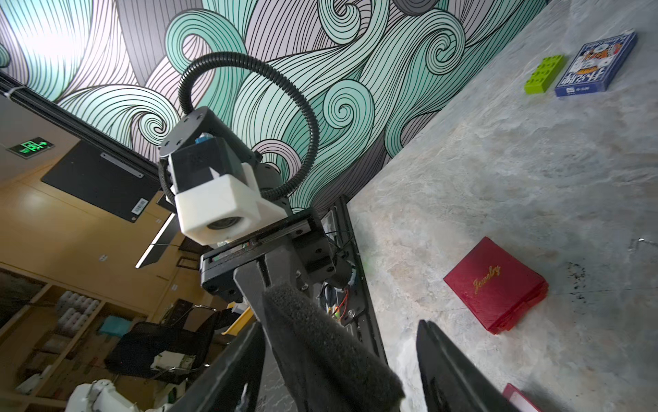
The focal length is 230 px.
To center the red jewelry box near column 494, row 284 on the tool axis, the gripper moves 0.201 metres right and 0.129 metres down.
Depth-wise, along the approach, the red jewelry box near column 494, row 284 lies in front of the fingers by 0.160 metres.
